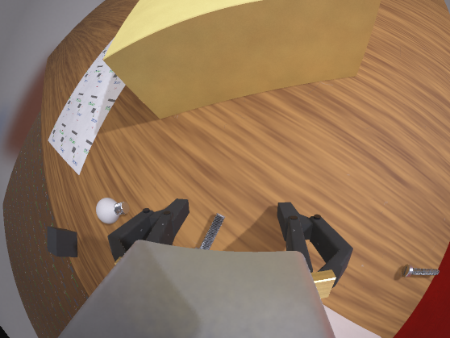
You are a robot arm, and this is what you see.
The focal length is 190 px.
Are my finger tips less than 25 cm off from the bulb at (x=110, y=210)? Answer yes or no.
Yes.
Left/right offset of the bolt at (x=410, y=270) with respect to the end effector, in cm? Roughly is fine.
Right by 14 cm.
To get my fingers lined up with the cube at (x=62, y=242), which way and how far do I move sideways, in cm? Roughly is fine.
Left by 21 cm.
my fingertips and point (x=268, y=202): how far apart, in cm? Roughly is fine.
3 cm.
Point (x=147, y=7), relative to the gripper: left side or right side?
Left.
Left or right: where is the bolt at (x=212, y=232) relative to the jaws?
Left.
